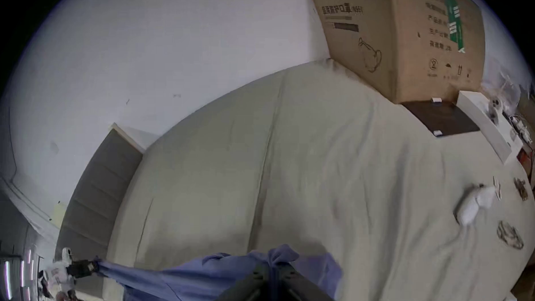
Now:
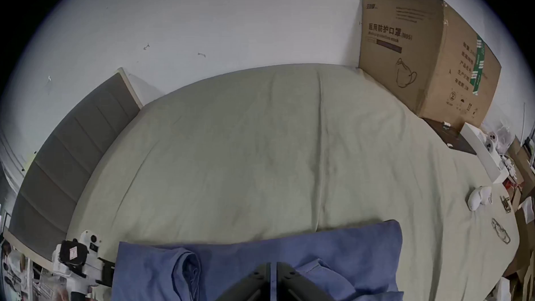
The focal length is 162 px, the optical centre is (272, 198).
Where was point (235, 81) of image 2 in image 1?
[209, 116]
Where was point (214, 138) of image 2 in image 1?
[188, 191]
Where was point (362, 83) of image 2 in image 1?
[328, 81]
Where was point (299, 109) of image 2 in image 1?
[251, 145]
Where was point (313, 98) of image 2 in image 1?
[267, 124]
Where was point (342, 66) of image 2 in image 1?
[312, 63]
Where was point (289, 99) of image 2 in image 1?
[246, 133]
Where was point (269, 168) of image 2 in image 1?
[219, 221]
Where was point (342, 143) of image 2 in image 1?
[281, 181]
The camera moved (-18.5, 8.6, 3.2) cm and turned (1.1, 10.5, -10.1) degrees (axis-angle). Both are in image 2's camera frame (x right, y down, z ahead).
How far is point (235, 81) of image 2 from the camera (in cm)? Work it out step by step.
In image 1: (209, 116)
Lens distortion: too large to triangulate
Depth by eye ≈ 60.5 cm
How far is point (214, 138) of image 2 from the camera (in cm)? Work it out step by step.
In image 1: (188, 191)
Lens distortion: too large to triangulate
Depth by eye ≈ 37.0 cm
